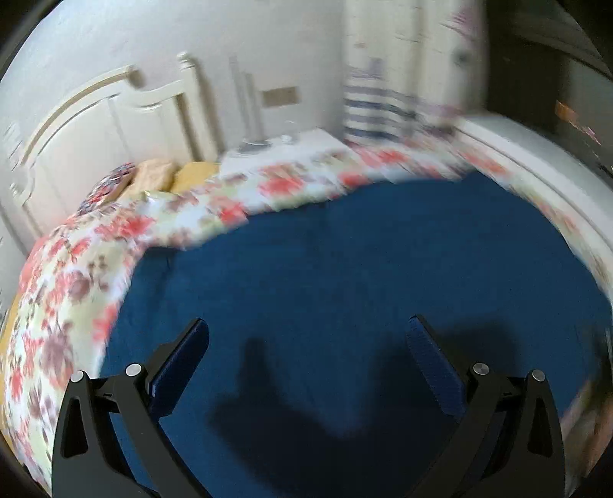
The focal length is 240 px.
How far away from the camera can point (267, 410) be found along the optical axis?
13.1 centimetres

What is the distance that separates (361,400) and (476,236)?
20.7 cm

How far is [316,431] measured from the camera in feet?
0.389

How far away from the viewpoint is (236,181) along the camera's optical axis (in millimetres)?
420

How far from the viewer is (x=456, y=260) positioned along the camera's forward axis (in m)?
0.196

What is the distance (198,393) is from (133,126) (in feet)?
3.887

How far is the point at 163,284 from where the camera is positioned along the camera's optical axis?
0.214 m

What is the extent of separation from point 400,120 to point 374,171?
1.576 feet

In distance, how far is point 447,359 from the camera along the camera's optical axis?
0.070 m

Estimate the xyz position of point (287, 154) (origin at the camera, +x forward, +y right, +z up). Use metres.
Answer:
(0.853, -0.083, 0.375)

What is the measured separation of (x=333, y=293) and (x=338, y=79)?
1.149 meters

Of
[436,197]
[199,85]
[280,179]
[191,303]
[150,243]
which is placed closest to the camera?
[191,303]

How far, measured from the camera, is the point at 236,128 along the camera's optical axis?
973 millimetres

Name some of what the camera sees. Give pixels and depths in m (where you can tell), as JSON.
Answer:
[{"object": "white ledge", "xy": [536, 153]}, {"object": "floral bedspread", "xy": [69, 276]}, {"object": "large navy quilted jacket", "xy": [364, 276], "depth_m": 0.200}, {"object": "white nightstand", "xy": [284, 148], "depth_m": 0.908}, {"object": "white headboard", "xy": [127, 111]}]

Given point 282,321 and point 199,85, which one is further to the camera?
point 199,85

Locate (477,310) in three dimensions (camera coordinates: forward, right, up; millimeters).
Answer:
(157, 141, -49)

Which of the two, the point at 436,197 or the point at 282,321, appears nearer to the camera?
the point at 282,321

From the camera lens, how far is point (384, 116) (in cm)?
77.0
